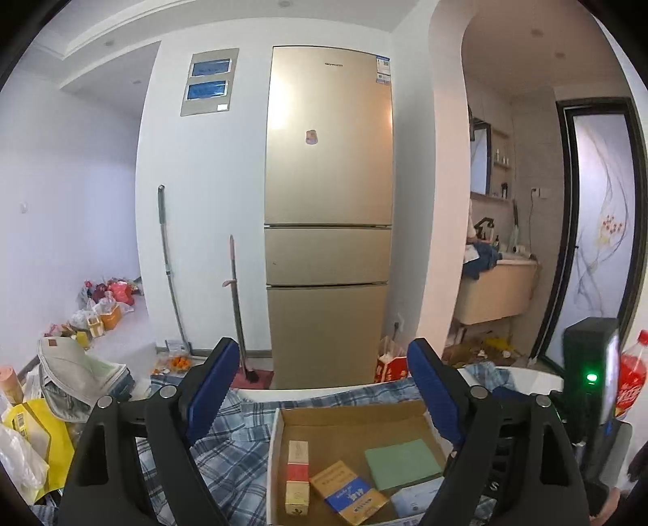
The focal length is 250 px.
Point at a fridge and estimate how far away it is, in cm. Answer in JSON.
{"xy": [329, 174], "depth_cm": 92.1}
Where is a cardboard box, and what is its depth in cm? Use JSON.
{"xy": [336, 433], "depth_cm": 31.3}
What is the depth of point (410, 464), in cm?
24.6
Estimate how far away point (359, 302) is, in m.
1.087
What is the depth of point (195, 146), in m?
1.226
